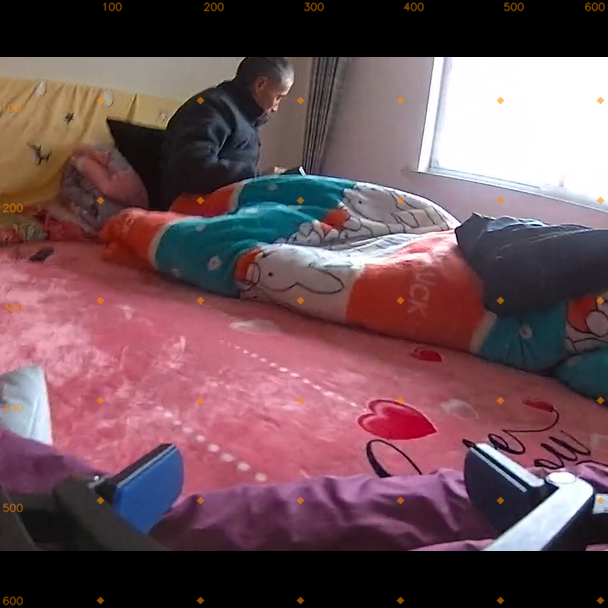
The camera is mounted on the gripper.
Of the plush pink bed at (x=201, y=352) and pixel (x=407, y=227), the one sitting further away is pixel (x=407, y=227).
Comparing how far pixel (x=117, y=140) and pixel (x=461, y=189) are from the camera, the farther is pixel (x=461, y=189).
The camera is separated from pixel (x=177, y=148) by one hundred twenty centimetres.
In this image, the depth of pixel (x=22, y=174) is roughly one hundred twenty-nine centimetres.
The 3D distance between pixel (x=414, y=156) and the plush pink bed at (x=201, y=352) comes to one hundred eighty-two centimetres.
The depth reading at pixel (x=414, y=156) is two hundred ten centimetres.
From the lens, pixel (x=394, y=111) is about two hundred twelve centimetres away.
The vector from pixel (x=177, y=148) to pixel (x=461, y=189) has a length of one hundred thirty-two centimetres.
